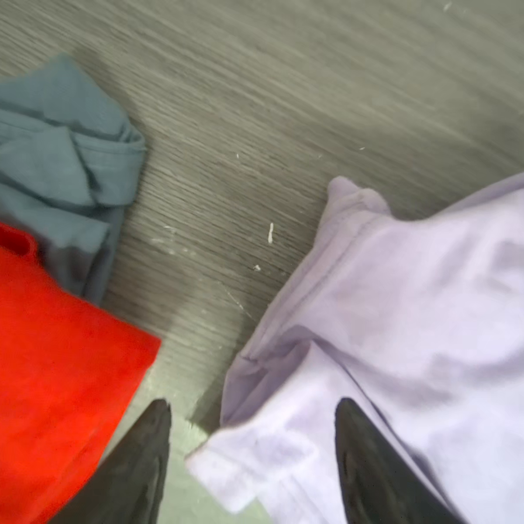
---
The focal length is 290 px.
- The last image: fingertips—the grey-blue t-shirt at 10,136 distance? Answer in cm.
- Around 14.4cm, I'd say.
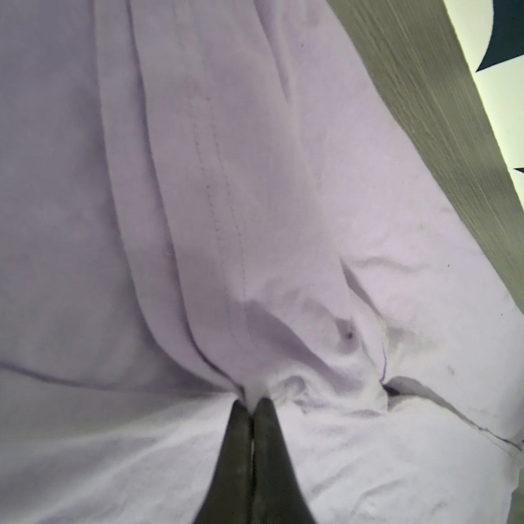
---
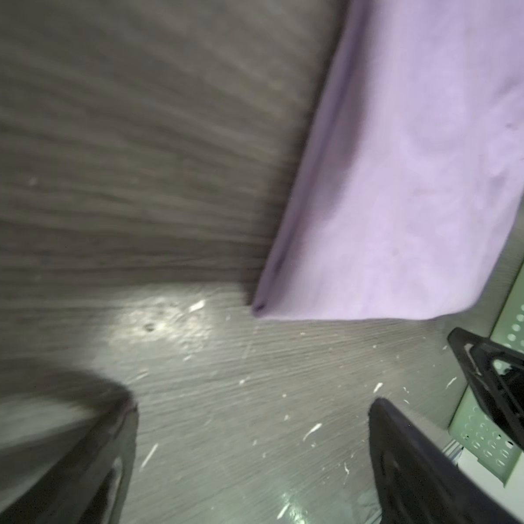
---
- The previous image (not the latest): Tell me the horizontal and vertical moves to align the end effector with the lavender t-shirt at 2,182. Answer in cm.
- Jog 6.6cm left and 6.8cm up.
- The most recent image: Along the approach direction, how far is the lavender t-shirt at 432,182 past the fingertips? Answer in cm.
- 5.6cm in the pointing direction.
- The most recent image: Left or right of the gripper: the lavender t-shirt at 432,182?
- For the lavender t-shirt at 432,182, it's right.
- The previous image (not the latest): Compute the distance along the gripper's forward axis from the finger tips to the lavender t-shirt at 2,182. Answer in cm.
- I'd say 1.9cm.
